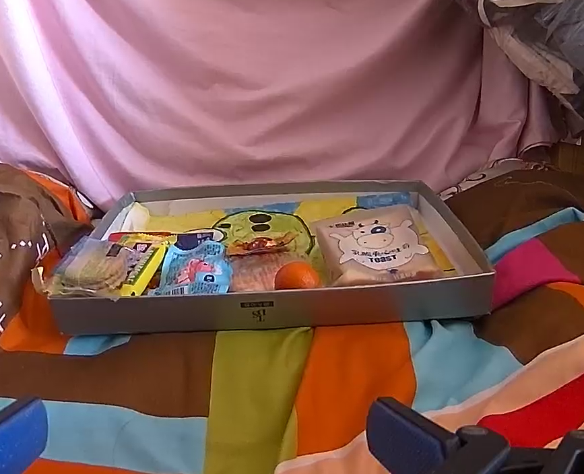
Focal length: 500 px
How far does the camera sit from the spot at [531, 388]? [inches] 10.5 inches.
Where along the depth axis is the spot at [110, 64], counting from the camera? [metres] 0.581 metres.
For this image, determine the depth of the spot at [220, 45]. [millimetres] 599 millimetres.
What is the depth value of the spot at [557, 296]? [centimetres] 33.2 centimetres.
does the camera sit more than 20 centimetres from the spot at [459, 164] Yes.
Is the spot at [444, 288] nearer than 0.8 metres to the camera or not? Yes.
